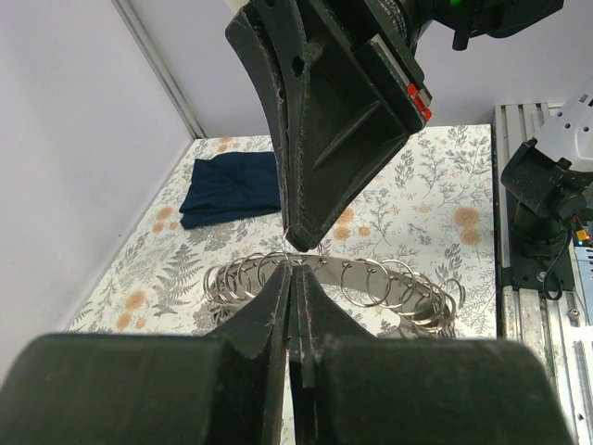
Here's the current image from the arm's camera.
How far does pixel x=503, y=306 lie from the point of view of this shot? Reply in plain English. The range from the camera to pixel x=503, y=306 is 47 cm.
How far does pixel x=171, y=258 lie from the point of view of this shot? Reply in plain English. The range from the camera to pixel x=171, y=258 is 70 cm.
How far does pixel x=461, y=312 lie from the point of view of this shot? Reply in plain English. The range from the camera to pixel x=461, y=312 is 48 cm.
